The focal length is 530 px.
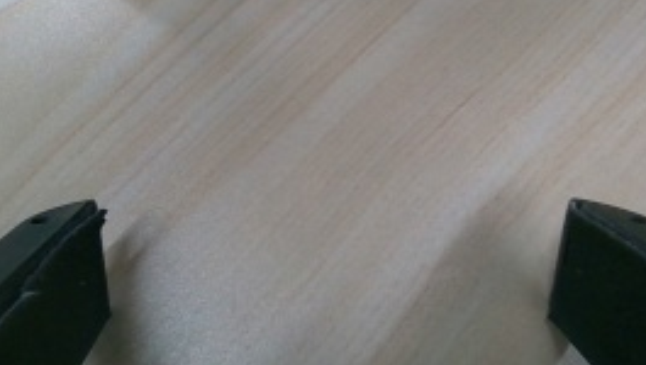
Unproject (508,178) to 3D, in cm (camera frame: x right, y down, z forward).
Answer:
(3.9, -0.1, 11.5)

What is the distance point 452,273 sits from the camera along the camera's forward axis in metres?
0.11

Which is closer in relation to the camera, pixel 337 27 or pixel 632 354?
pixel 632 354

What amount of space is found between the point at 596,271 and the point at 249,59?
0.08 meters

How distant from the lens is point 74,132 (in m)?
0.11

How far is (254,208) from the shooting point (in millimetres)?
108

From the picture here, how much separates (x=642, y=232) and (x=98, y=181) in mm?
97

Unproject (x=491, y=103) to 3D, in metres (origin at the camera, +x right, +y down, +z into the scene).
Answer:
(0.037, -0.018, 0.123)

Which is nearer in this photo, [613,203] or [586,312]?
[586,312]

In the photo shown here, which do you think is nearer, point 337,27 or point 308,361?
point 308,361

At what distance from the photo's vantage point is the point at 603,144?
121mm

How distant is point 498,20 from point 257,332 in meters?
0.09

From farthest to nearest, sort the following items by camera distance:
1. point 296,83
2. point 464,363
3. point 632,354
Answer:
point 296,83 > point 464,363 > point 632,354

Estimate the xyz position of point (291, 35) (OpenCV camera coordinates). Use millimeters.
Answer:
(-8, -35, 125)

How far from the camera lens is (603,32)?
0.437 ft

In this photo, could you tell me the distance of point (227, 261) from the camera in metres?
0.10

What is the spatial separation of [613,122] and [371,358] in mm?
76

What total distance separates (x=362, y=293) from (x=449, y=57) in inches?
2.37

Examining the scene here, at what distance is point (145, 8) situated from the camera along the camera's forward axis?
0.12 metres

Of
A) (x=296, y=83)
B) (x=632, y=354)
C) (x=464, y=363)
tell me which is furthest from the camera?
(x=296, y=83)

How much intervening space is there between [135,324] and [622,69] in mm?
122

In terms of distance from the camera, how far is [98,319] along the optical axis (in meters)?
0.09

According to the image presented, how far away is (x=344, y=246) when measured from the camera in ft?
0.35
